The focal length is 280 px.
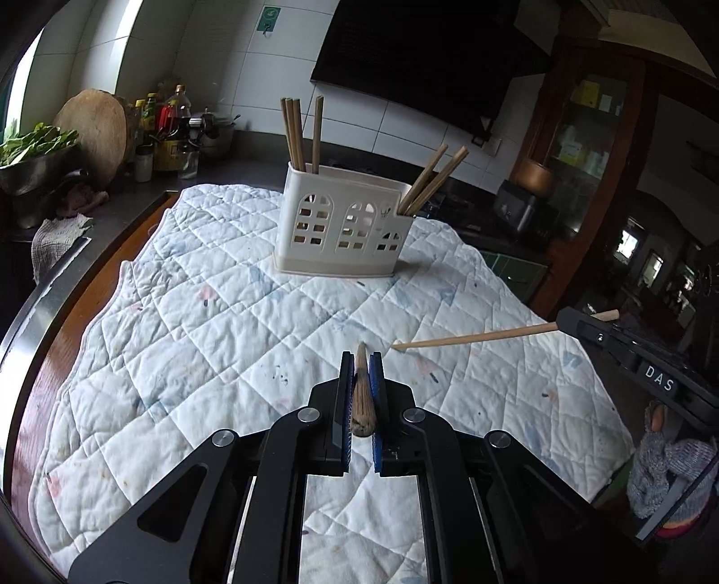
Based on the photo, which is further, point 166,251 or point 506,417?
point 166,251

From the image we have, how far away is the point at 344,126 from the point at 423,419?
1.275 m

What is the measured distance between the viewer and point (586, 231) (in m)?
0.975

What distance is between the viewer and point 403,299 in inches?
16.31

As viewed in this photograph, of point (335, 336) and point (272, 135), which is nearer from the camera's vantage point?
point (335, 336)

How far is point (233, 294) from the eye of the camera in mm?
315

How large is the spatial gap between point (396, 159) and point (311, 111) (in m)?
0.464

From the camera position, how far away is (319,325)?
0.320 m

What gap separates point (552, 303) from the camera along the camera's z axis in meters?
1.155

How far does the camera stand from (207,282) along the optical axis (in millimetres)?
322

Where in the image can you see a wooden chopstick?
[361,395]

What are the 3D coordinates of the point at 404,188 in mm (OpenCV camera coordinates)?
(67, -166, 427)

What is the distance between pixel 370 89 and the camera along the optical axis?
944mm

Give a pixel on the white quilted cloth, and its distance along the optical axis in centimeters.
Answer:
(215, 341), 25.2 centimeters

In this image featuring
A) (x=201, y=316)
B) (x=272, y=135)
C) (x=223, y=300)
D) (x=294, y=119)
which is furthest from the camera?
(x=272, y=135)

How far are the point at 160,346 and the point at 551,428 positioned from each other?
467mm

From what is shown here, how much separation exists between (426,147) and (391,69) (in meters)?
0.446

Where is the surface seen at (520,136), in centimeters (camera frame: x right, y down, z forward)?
(93.2, -91.0, 125.6)

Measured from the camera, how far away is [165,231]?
1.268ft
